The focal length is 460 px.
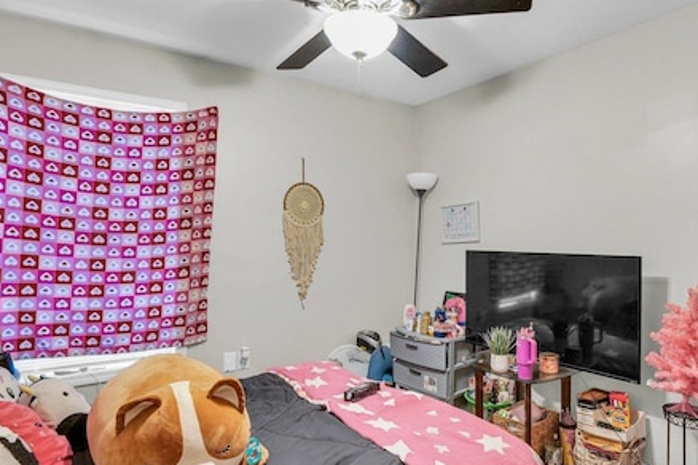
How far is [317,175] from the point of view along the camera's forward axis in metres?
3.72

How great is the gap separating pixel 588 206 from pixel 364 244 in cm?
183

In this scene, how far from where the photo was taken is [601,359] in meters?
2.40

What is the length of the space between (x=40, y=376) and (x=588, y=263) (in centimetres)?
300

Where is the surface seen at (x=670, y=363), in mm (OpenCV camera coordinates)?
(1515, 621, 2023)

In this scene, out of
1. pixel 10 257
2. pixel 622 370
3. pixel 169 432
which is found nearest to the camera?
pixel 169 432

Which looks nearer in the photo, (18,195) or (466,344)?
(18,195)

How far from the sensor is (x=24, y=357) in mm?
2742

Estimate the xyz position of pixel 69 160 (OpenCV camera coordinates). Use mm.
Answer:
(-1592, -418, 2847)

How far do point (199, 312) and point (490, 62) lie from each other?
2614mm

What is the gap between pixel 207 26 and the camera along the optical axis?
109 inches

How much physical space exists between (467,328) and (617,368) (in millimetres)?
1096

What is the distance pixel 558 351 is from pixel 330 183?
2.11m

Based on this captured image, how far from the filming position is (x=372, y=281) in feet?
13.0

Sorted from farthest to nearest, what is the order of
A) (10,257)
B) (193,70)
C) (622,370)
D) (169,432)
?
(193,70) > (10,257) > (622,370) > (169,432)

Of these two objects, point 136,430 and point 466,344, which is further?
point 466,344

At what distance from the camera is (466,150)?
145 inches

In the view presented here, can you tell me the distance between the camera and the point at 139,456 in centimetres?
133

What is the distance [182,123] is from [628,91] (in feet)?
9.13

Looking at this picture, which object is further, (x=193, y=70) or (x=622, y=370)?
(x=193, y=70)

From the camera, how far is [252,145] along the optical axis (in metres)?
3.43

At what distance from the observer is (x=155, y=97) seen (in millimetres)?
3128

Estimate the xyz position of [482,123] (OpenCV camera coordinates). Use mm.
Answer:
(1054, -855, 3521)
